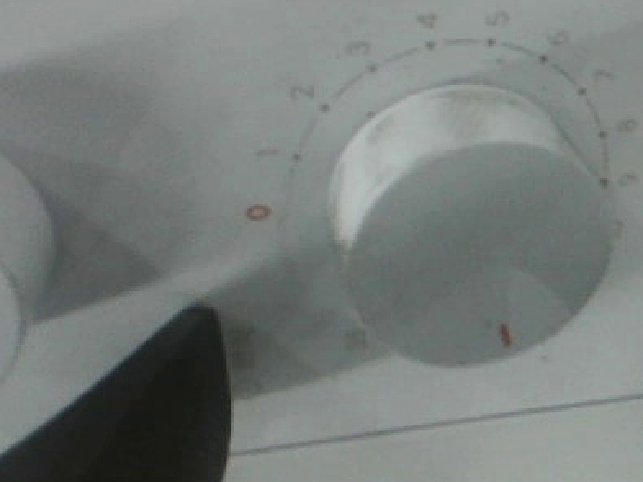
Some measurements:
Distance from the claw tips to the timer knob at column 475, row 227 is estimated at 0.030 meters.
